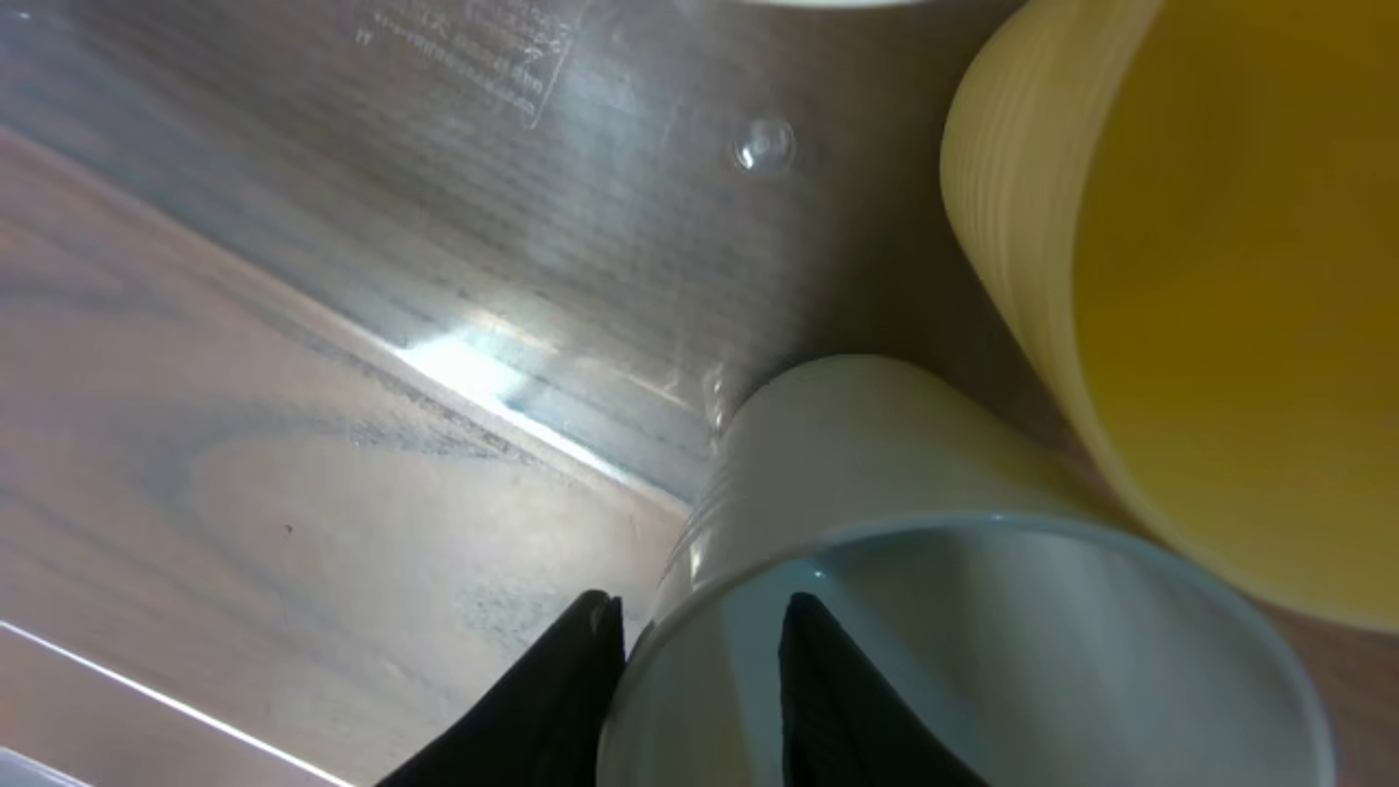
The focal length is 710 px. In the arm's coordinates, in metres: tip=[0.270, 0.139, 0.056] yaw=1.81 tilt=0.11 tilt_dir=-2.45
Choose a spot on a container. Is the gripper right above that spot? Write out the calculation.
Container: pixel (1172, 141)
Spot straight below the gripper: (709, 444)
Gap right in the image ≈ 0.085 m
Gap up in the image ≈ 0.066 m
Image right, in the arm's axes = (cos(yaw), sin(yaw)) = (cos(1.81), sin(1.81)) = (-0.237, 0.972)
Image up, in the arm's axes = (-sin(yaw), cos(yaw)) = (-0.972, -0.237)
Move = gap right * image right + gap up * image up = 0.085 * (-0.237, 0.972) + 0.066 * (-0.972, -0.237) = (-0.084, 0.067) m
Target = tip + move = (0.270, 0.139) + (-0.084, 0.067) = (0.186, 0.206) m
Distance to move = sqrt((-0.084)^2 + 0.067^2) = 0.107 m
Lined up (within 0.02 m)? 0.107 >= 0.02, so no
